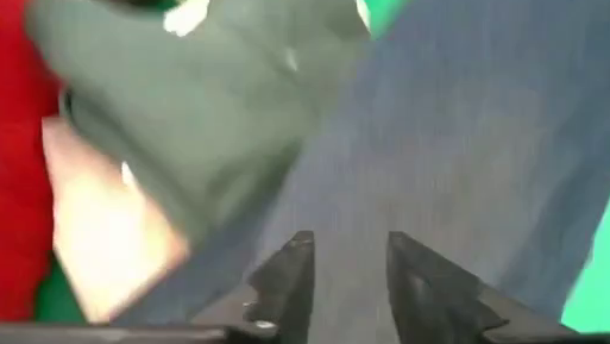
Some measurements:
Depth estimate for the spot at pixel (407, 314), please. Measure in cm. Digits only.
8.5

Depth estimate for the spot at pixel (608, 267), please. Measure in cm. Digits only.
24.6

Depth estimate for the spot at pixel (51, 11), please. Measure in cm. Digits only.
23.4

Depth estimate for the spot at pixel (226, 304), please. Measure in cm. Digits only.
6.4

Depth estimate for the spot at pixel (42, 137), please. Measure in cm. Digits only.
28.1

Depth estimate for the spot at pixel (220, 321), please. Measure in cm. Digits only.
5.8

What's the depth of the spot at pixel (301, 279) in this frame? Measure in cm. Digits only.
7.7

